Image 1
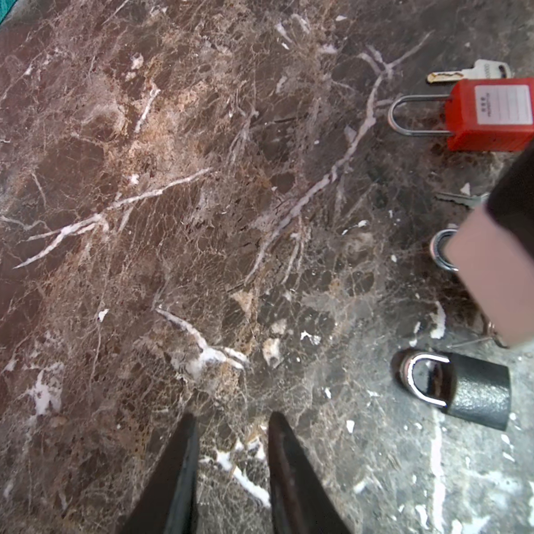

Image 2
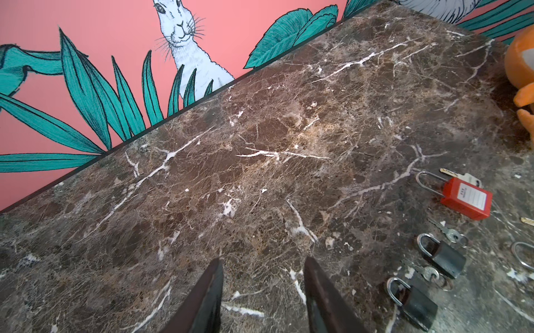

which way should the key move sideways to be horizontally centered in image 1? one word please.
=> left
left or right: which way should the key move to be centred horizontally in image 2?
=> left
